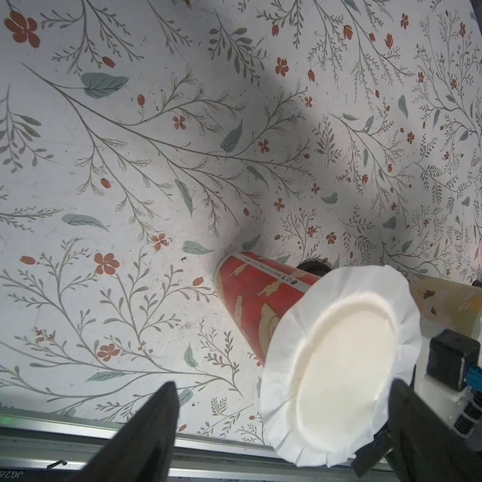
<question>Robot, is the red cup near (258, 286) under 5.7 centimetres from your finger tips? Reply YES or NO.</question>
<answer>NO</answer>
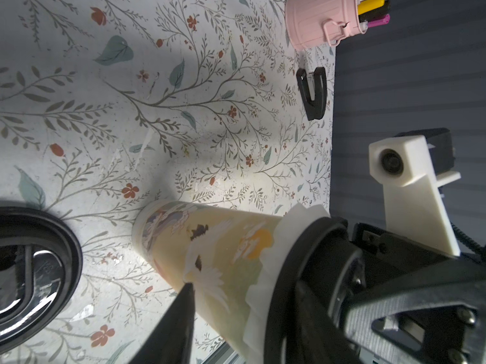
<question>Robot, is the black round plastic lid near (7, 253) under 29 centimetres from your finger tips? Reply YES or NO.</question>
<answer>YES</answer>
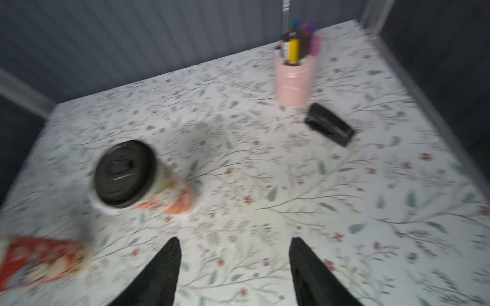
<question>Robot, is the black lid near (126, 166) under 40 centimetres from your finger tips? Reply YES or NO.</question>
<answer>YES</answer>
